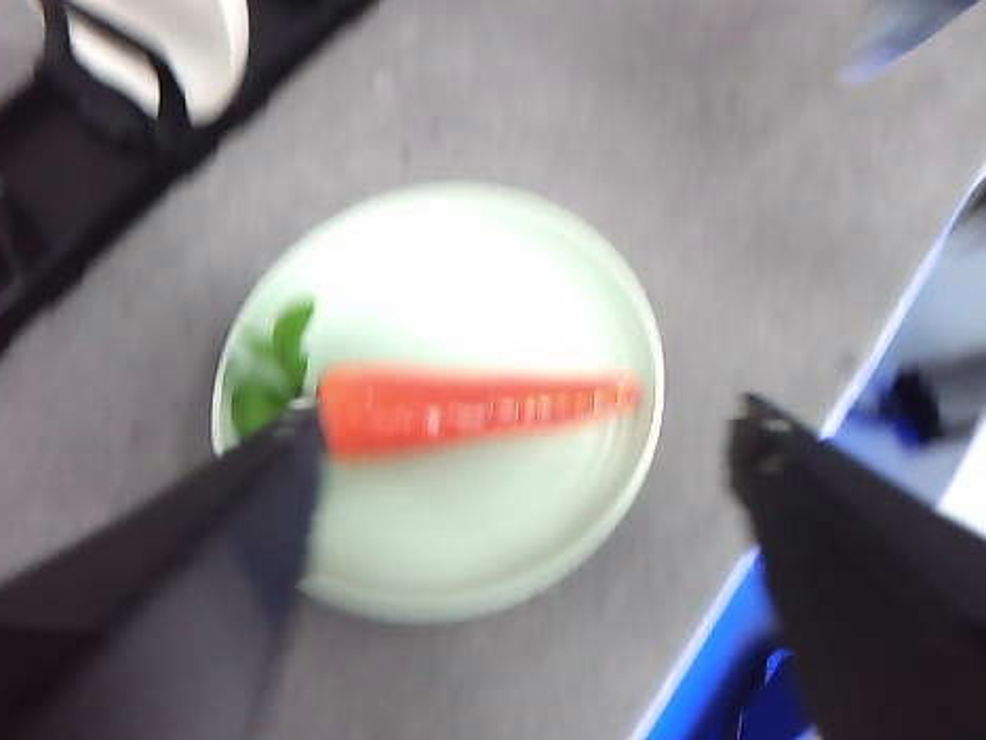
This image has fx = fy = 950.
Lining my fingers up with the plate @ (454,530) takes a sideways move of 1.3 in to the left.
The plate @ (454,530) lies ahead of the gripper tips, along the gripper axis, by 8.9 in.
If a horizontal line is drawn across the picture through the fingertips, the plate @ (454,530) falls below it.
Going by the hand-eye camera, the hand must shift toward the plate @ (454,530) down.
